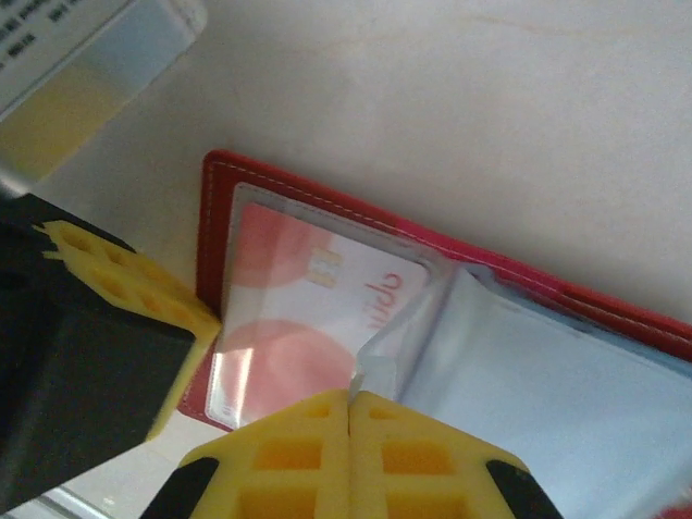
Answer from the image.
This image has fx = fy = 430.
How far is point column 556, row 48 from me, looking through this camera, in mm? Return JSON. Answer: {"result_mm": 103}
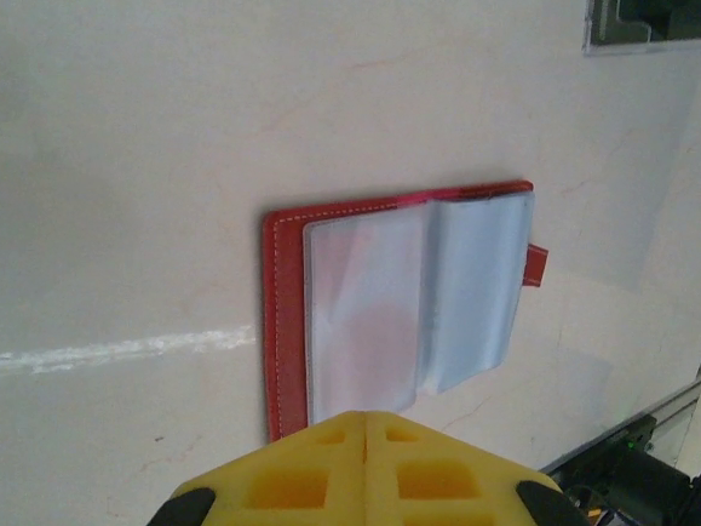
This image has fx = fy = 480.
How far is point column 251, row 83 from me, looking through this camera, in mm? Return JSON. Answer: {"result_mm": 147}
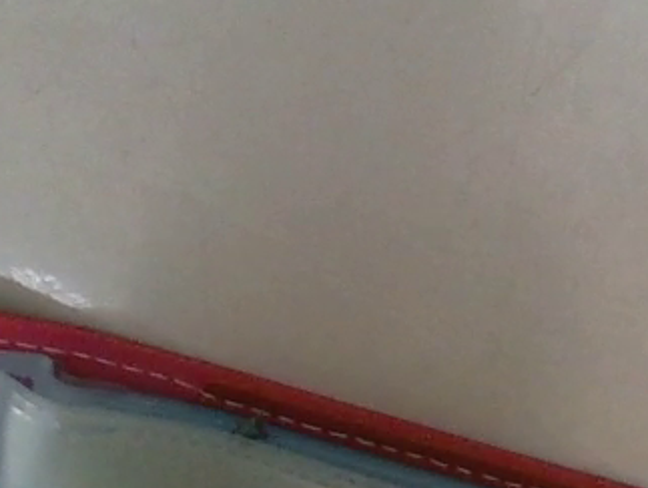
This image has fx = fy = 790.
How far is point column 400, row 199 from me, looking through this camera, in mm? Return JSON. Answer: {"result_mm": 81}
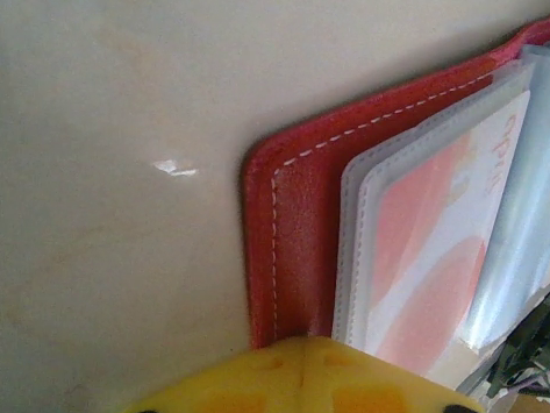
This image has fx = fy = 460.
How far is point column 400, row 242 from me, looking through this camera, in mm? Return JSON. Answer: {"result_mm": 81}
